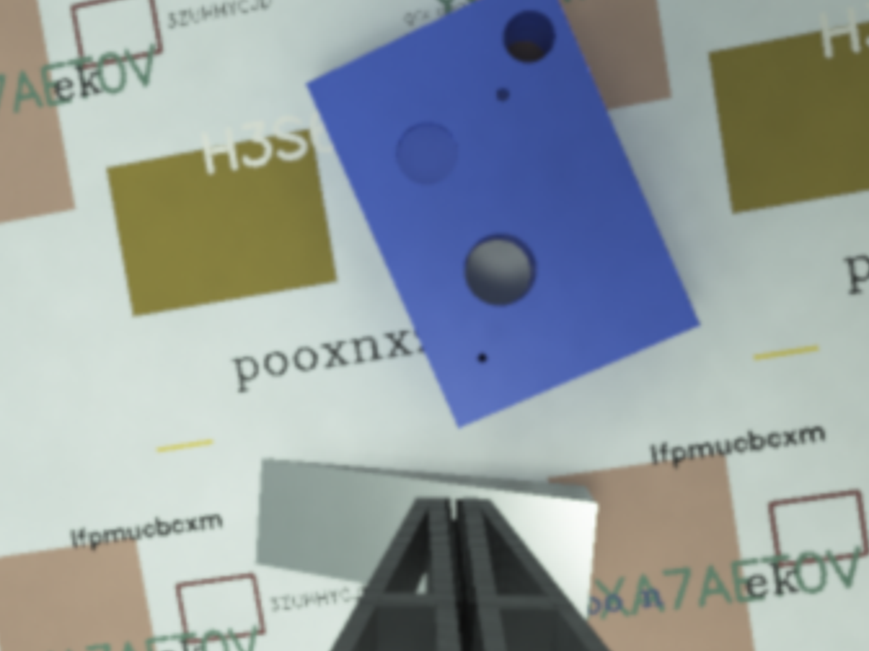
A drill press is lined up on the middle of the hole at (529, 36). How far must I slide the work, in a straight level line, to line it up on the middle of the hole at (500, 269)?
9cm
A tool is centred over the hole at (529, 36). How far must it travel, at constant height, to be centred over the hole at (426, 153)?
6cm
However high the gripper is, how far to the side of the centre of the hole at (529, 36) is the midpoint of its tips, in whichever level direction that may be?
14cm
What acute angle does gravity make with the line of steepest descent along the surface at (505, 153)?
90°
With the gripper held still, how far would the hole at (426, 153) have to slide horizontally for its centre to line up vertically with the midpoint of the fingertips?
9cm
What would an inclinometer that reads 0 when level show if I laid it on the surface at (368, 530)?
13°
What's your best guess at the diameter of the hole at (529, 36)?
2cm
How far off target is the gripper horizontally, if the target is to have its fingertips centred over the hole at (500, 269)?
5cm
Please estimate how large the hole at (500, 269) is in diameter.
3cm
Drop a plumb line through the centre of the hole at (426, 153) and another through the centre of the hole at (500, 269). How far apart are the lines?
6cm
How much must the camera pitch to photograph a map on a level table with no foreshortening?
3°
